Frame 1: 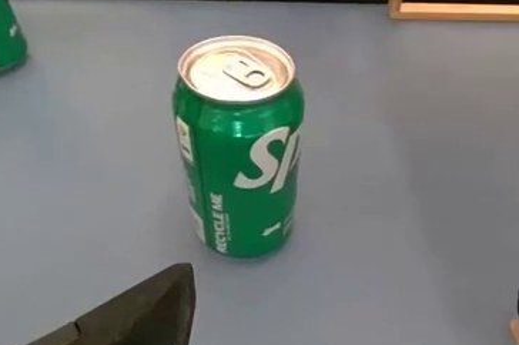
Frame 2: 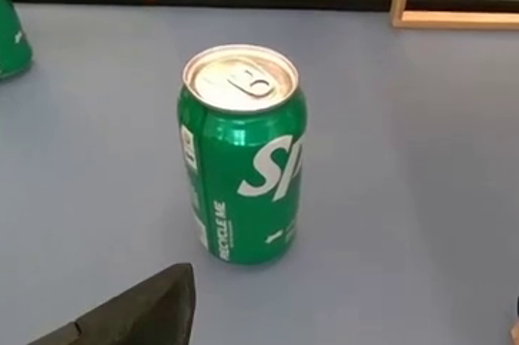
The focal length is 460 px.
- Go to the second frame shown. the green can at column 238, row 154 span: 5 inches
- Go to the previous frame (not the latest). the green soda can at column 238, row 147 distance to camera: 9 inches
